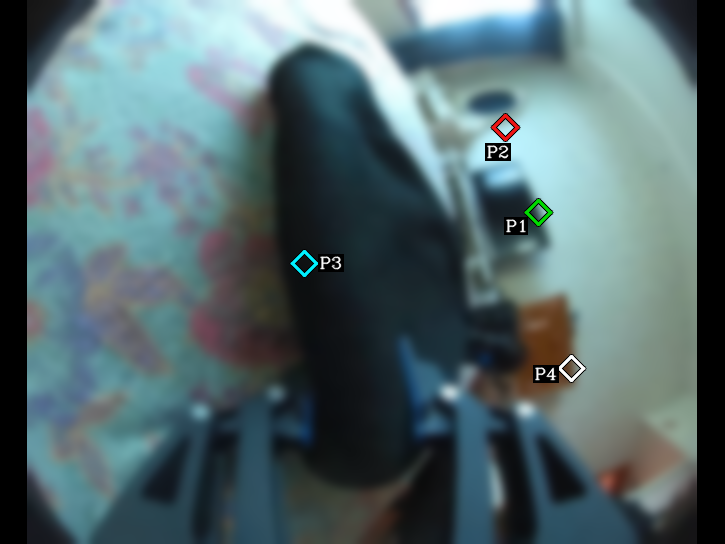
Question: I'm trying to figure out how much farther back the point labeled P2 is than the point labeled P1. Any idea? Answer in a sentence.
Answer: With the point labeled P1 set to zero depth, the point labeled P2 sits at 0.40 m.

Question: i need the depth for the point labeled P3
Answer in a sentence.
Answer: The camera is separated from the point labeled P3 by 0.10 m.

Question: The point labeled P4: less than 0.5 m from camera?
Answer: No

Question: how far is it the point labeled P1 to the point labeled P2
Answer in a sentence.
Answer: The distance from the point labeled P1 to the point labeled P2 is 1.17 m.

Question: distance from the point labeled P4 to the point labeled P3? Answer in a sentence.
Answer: The point labeled P3 lies at a distance from the point labeled P4 of about 1.79 m.

